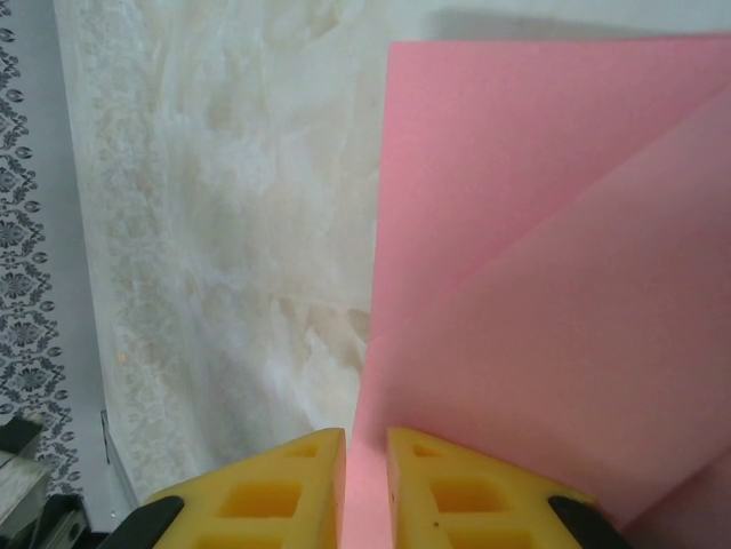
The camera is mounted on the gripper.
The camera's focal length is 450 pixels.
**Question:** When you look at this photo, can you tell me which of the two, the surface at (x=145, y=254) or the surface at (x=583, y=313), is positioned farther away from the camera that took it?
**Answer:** The surface at (x=145, y=254)

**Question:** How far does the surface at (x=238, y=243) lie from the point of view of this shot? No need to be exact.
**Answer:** 155 millimeters

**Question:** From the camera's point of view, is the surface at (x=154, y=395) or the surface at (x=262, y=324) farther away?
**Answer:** The surface at (x=154, y=395)

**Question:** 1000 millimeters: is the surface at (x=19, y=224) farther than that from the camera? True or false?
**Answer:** False

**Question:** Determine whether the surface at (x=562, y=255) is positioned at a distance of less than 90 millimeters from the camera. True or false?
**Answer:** True

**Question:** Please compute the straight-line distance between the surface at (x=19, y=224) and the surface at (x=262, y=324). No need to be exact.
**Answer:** 492 millimeters

